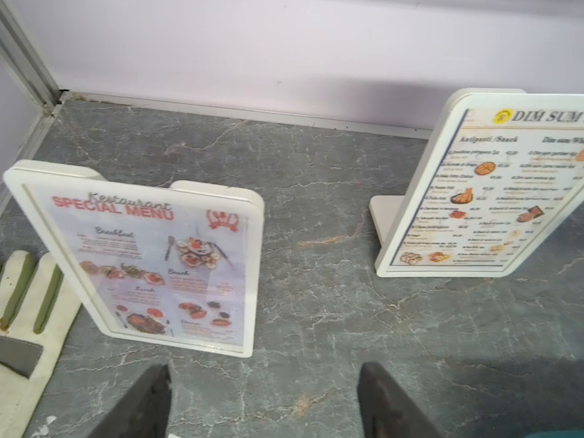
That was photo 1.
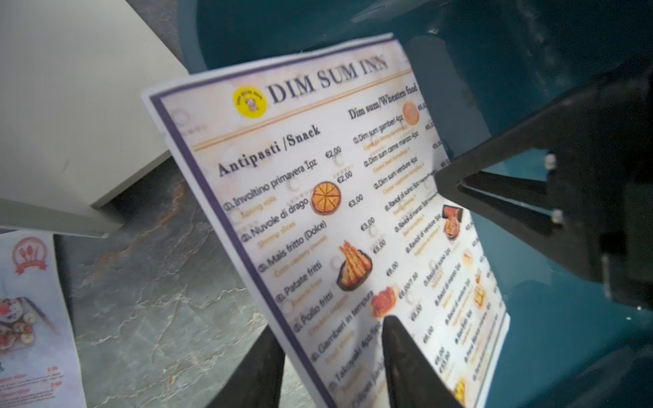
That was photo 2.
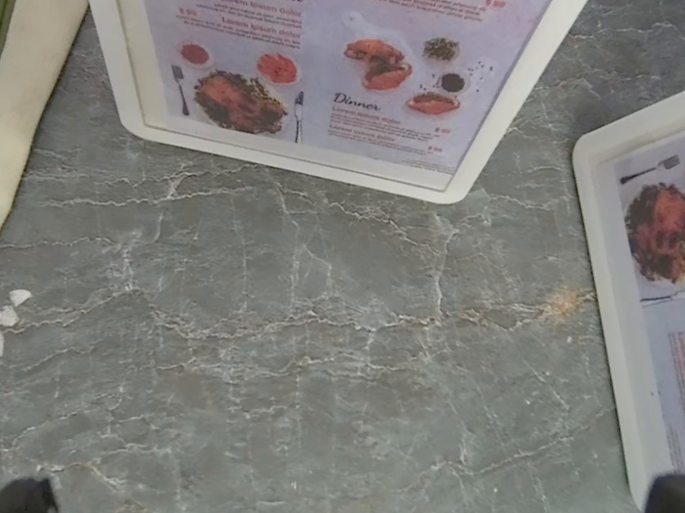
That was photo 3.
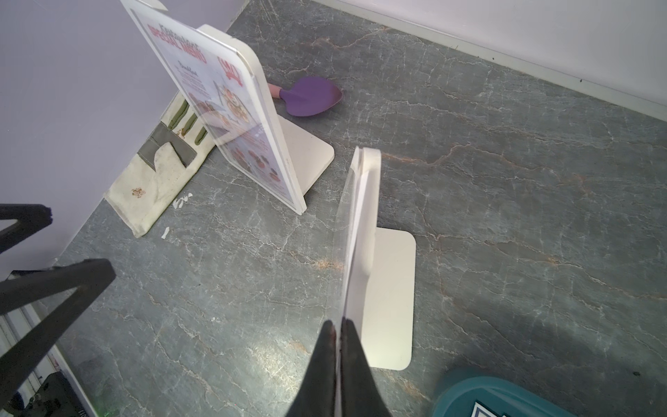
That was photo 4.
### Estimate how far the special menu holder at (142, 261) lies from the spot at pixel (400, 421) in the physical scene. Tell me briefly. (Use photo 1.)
20.7cm or so.

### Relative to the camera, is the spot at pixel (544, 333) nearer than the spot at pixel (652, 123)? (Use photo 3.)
No

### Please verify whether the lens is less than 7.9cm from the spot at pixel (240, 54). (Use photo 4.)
No

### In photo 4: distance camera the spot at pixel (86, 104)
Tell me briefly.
38.8cm from the camera.

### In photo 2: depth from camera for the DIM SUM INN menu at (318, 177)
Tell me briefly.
About 10.5cm from the camera.

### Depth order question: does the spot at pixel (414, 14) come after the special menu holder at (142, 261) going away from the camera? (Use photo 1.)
Yes

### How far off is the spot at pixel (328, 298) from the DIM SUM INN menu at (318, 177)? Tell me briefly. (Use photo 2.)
Just about 4.9cm.

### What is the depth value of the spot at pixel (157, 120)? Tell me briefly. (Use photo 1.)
47.1cm.

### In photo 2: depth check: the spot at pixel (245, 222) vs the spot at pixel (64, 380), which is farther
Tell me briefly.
Farther: the spot at pixel (64, 380)

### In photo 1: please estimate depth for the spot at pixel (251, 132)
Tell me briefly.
Roughly 48.1cm from the viewpoint.

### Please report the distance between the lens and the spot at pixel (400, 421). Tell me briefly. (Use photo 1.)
Approximately 7.5cm.

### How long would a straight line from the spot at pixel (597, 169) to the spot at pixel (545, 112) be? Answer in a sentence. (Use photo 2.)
That's roughly 2.2cm.

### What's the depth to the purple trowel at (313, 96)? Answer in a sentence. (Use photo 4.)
It's roughly 37.6cm from the lens.

